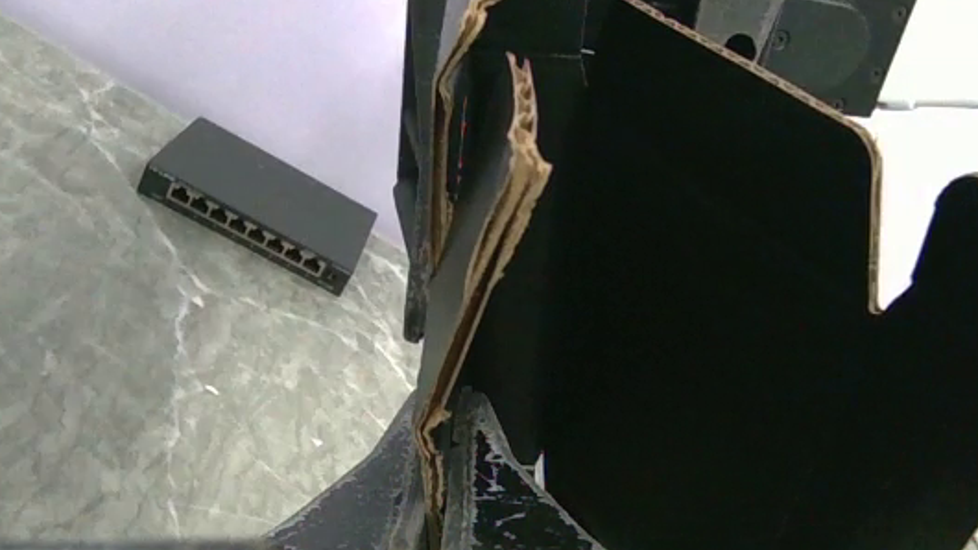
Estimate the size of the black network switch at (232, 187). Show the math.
Actual size: about 15.8 cm
Endpoints: (160, 150), (360, 254)
Apparent size = sqrt((360 - 160)^2 + (254 - 150)^2) = 225 px
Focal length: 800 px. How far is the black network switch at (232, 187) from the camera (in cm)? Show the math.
Depth = focal length * actual size / apparent size = 800 * 15.8 / 225 = 56.2 cm
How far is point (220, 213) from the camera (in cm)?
56.4
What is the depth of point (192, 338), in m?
0.476
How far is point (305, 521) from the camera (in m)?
0.086
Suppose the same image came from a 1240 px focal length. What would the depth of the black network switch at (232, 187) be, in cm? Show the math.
Depth = focal length * actual size / apparent size = 1240 * 15.8 / 225 = 87.1 cm
